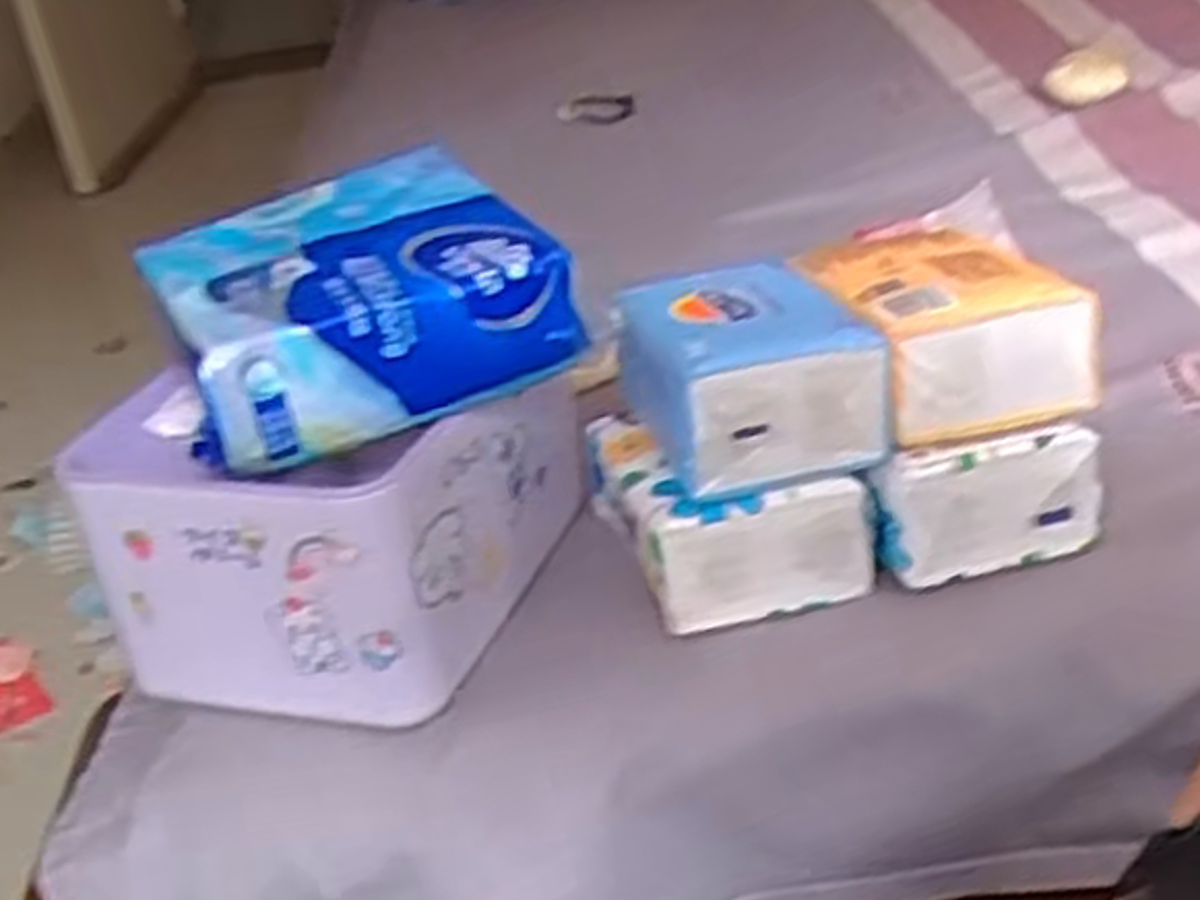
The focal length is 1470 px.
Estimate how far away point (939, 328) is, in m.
0.63
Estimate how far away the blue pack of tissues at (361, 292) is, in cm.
63.3
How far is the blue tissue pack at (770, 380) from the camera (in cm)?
64.6
